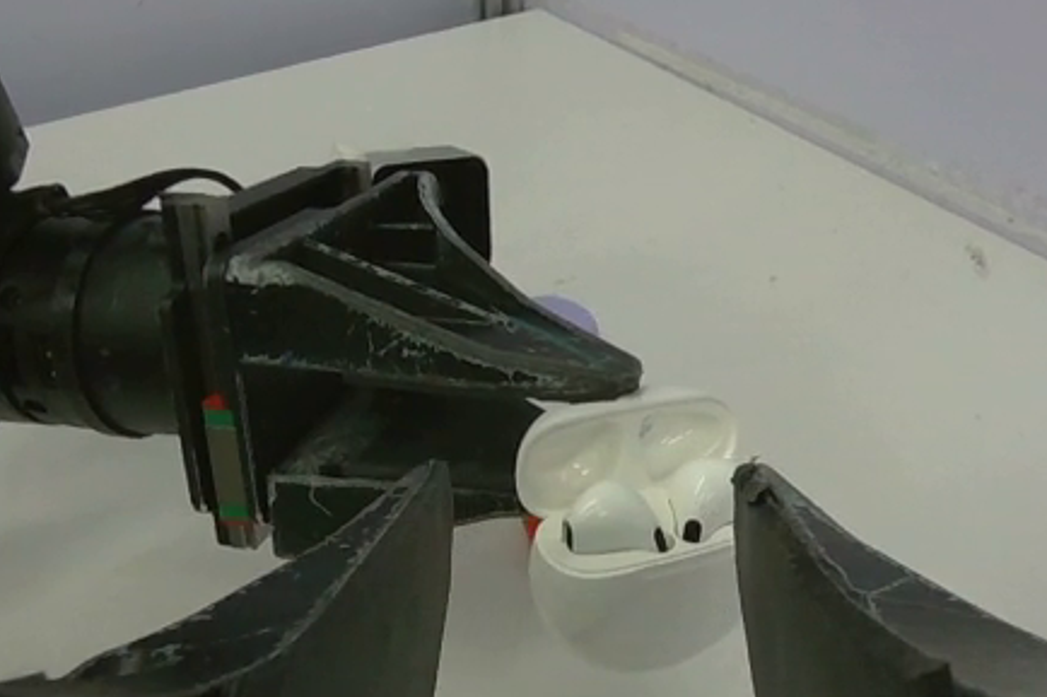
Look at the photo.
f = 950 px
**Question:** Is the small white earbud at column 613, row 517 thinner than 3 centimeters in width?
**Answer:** yes

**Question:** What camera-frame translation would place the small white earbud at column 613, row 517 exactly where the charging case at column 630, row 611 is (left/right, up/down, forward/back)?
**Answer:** right: 0.3 centimeters, down: 1.7 centimeters, forward: 0.1 centimeters

